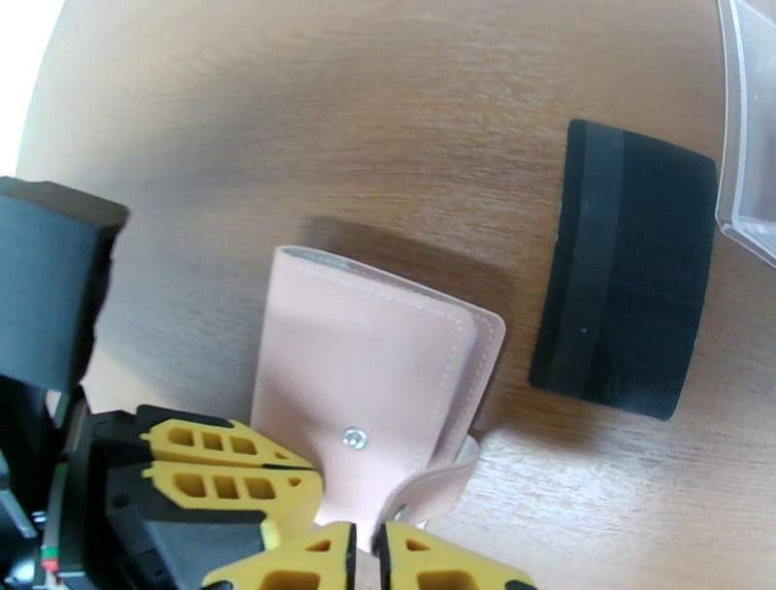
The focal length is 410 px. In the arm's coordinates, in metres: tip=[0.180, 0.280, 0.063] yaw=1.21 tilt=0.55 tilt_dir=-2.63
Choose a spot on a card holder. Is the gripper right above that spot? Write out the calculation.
Card holder: pixel (375, 361)
Going straight down, the gripper lands at: (409, 500)
Error right in the picture ≈ -0.017 m
Error up in the picture ≈ 0.034 m
Picture right, in the arm's axes = (cos(yaw), sin(yaw)) = (cos(1.21), sin(1.21)) = (0.353, 0.936)
Picture up, in the arm's axes = (-sin(yaw), cos(yaw)) = (-0.936, 0.353)
Move = error right × picture right + error up × picture up = -0.017 × (0.353, 0.936) + 0.034 × (-0.936, 0.353) = (-0.038, -0.004) m
Target = tip + move = (0.180, 0.280) + (-0.038, -0.004) = (0.142, 0.276) m
Distance to move = √((-0.038)² + (-0.004)²) = 0.038 m
Lined up (within 0.02 m)? 0.038 ≥ 0.02, so no
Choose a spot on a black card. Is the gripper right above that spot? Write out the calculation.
Black card: pixel (629, 278)
Going straight down, the gripper lands at: (409, 500)
Error right in the picture ≈ 0.056 m
Error up in the picture ≈ 0.059 m
Picture right, in the arm's axes = (cos(yaw), sin(yaw)) = (cos(1.21), sin(1.21)) = (0.353, 0.936)
Picture up, in the arm's axes = (-sin(yaw), cos(yaw)) = (-0.936, 0.353)
Move = error right × picture right + error up × picture up = 0.056 × (0.353, 0.936) + 0.059 × (-0.936, 0.353) = (-0.035, 0.073) m
Target = tip + move = (0.180, 0.280) + (-0.035, 0.073) = (0.145, 0.353) m
Distance to move = √((-0.035)² + 0.073²) = 0.081 m
Lined up (within 0.02 m)? 0.081 ≥ 0.02, so no
